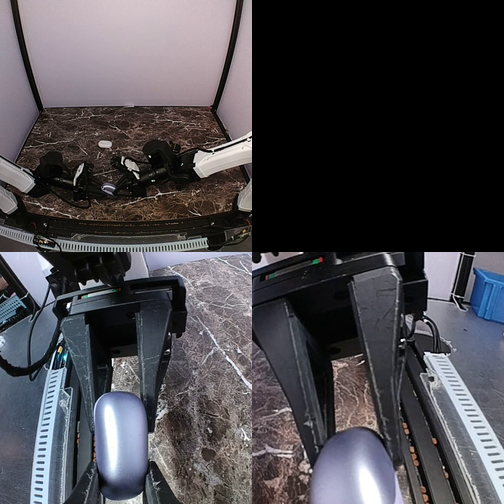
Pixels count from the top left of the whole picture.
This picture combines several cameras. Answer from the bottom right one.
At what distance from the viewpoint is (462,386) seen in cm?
38.8

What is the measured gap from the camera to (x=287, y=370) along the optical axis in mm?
104

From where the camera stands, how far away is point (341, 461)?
81mm

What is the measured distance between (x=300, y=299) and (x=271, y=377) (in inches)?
10.09

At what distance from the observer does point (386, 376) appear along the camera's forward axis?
10.2cm

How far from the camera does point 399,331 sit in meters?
0.106

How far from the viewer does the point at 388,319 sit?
104mm

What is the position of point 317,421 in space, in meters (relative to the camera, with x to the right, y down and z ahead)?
(-0.024, 0.017, 0.105)

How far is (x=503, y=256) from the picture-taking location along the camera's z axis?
0.876 metres

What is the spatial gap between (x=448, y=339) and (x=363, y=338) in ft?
1.471

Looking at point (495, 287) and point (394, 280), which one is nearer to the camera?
point (394, 280)

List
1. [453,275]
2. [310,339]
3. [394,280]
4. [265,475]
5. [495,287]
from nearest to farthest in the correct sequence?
[394,280] → [310,339] → [265,475] → [495,287] → [453,275]

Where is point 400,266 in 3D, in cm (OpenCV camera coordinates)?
(1.1, -5.2, 11.9)

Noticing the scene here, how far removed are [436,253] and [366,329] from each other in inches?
27.26

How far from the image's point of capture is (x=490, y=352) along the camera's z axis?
1.660 feet

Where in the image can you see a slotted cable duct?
(484, 446)

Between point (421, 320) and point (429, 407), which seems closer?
point (429, 407)
